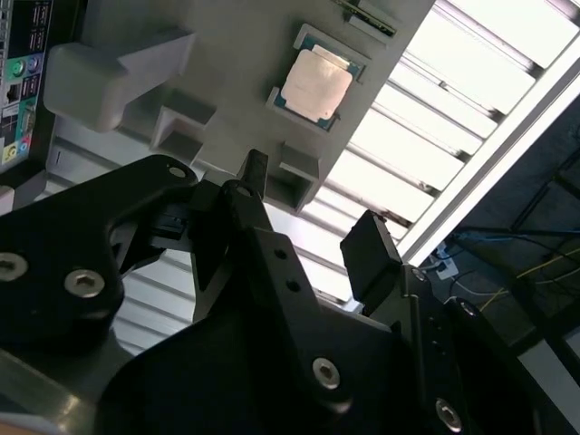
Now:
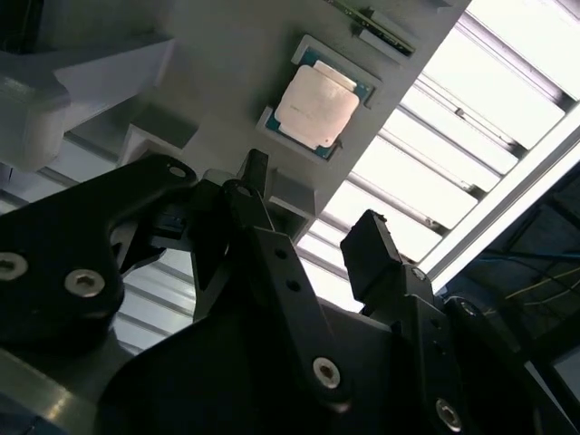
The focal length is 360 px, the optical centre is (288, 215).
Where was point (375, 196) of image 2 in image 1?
[372, 163]
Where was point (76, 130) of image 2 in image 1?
hidden
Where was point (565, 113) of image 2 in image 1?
[536, 80]
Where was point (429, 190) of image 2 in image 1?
[419, 156]
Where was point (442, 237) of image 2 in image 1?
[434, 198]
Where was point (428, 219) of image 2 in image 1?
[421, 183]
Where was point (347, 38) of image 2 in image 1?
[340, 24]
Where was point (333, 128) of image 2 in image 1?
[331, 102]
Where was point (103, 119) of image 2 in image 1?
[136, 105]
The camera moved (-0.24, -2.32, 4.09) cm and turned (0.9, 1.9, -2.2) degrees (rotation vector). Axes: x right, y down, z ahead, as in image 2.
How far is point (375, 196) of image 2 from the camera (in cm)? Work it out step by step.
Same point in image 1: (372, 163)
Lens distortion: small
Without the rotation = (372, 163) rotated by (-0.9, -1.9, 2.2) degrees = (361, 172)
Disparity in y = 172 − 196 = -24 px
Pixels from centre = 172 − 215 = -43 px
Depth = (focal length × move down − pixels from centre × move ahead) / disparity = (360 × (-2.32) − (-43) × 4.09) / (-24) = (-835.2 − (-175.87)) / (-24) = -659.33 / (-24) = 27.5 cm
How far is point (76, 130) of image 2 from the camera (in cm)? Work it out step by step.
Same point in image 1: hidden, so can't triangulate
Depth ≈ 25.2 cm
